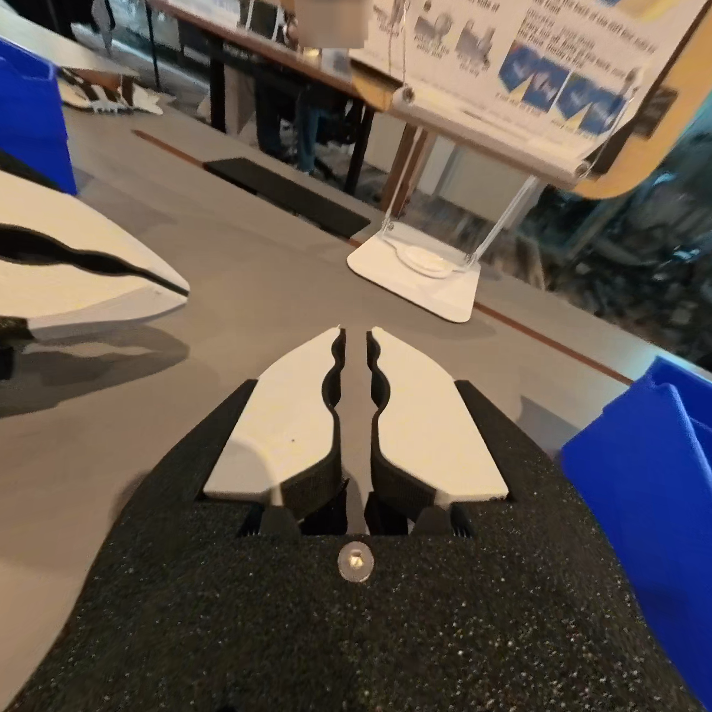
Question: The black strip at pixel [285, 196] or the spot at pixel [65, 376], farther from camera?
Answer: The black strip at pixel [285, 196]

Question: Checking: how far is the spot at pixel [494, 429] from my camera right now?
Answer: Approx. 7.7 cm

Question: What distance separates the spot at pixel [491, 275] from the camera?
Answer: Approx. 49.0 cm

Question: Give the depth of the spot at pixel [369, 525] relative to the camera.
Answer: Approx. 17.1 cm

